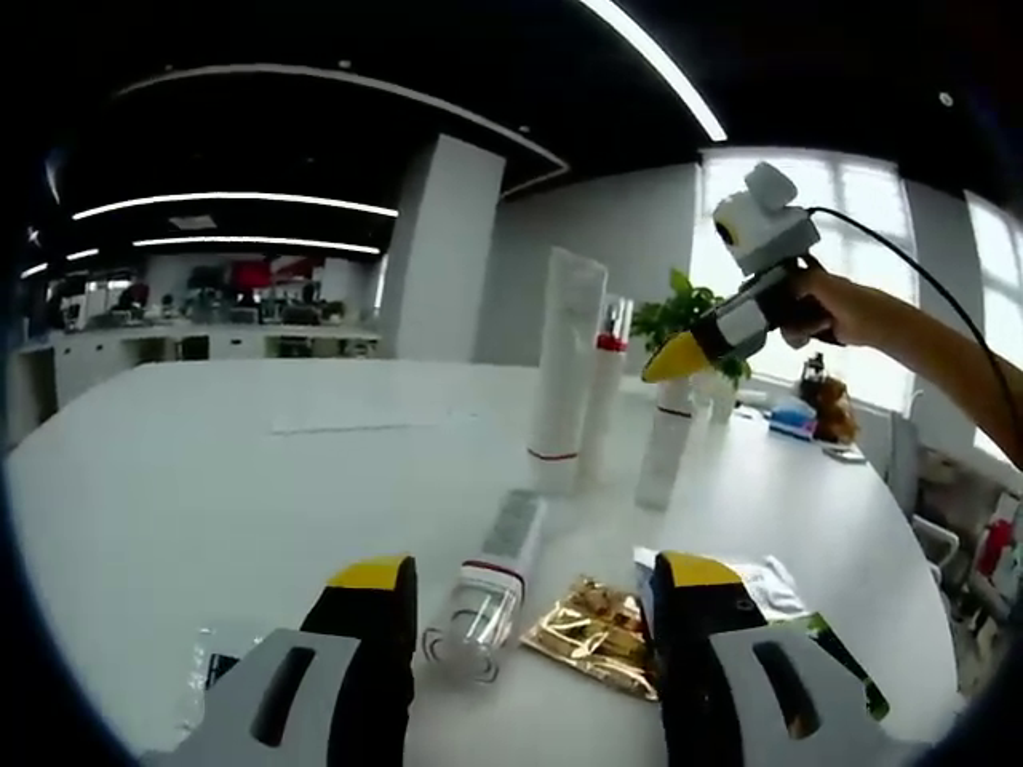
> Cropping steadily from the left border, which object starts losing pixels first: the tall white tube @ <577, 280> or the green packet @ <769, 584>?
The tall white tube
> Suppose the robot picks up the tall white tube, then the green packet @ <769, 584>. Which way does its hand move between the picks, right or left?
Right
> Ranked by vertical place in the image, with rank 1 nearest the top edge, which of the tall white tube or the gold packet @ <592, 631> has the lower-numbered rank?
The tall white tube
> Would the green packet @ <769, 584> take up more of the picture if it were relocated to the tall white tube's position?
No
